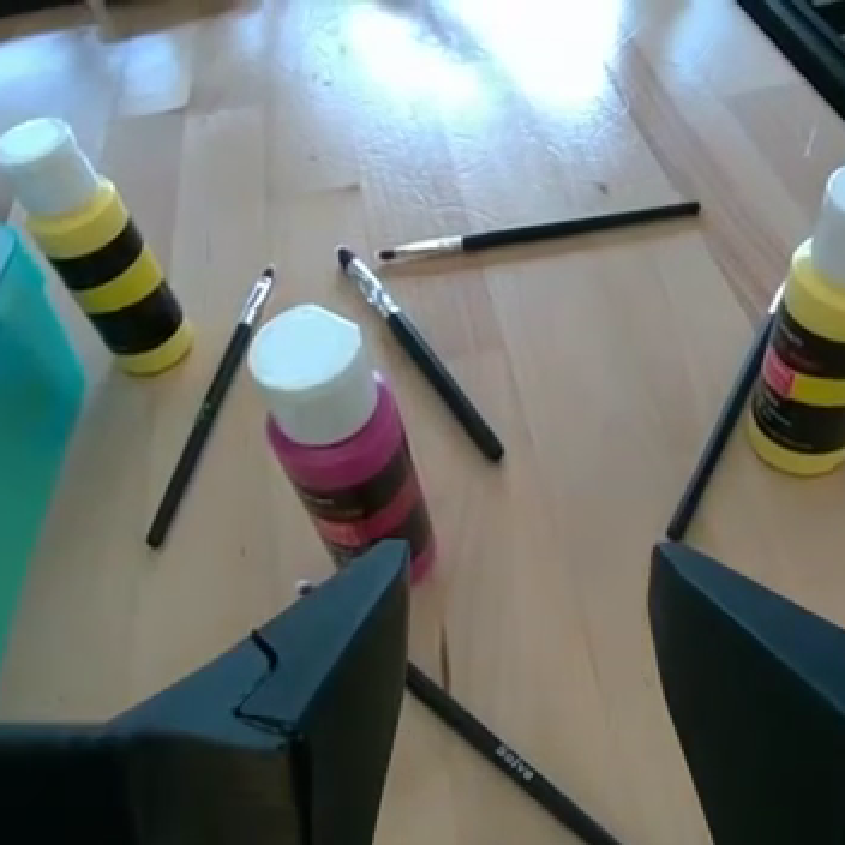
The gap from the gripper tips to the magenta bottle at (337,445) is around 8.9 cm.
